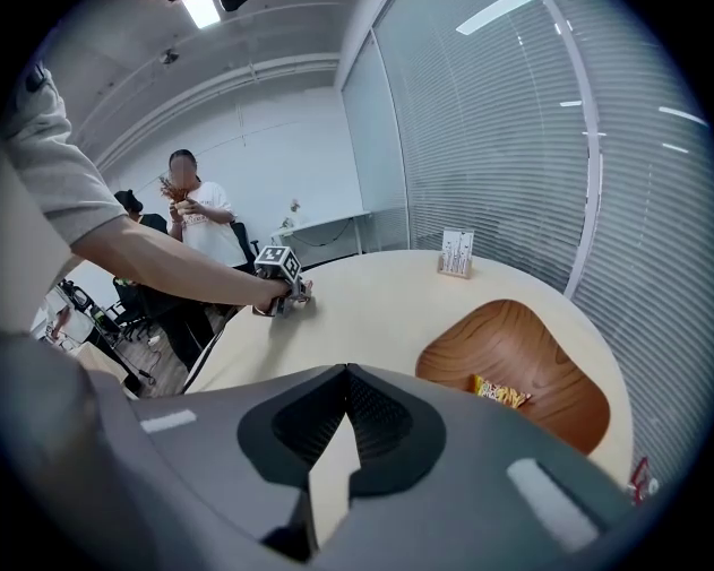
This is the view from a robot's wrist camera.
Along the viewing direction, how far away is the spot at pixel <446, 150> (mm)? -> 682 millimeters.
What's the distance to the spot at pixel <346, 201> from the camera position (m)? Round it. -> 2.06 meters from the camera.
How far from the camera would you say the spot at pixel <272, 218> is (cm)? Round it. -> The spot at pixel <272, 218> sits about 200 centimeters away.
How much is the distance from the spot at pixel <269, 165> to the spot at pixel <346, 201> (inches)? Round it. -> That's roughly 43 inches.
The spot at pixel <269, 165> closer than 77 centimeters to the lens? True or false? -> False.
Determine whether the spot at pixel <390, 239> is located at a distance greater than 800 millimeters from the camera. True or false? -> True.
